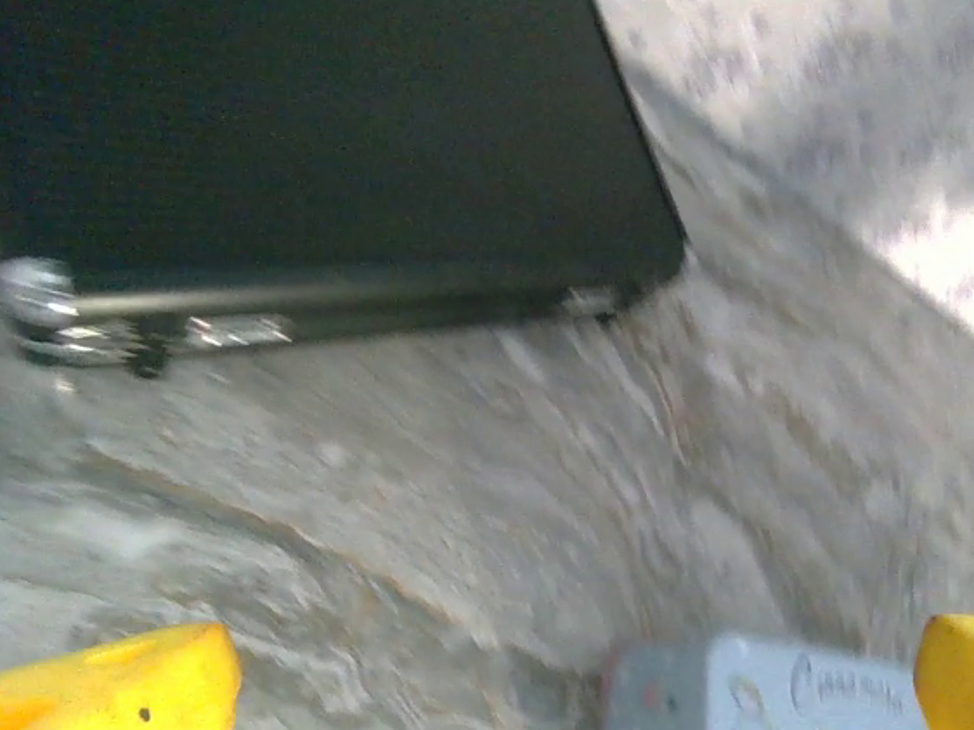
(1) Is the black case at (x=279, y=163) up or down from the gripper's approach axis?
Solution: Up
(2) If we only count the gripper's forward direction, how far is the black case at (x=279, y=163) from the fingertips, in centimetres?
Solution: Approx. 19 centimetres
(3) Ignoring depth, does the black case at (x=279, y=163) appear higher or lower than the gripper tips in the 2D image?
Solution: Higher
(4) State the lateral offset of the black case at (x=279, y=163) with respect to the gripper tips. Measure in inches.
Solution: 4 inches left
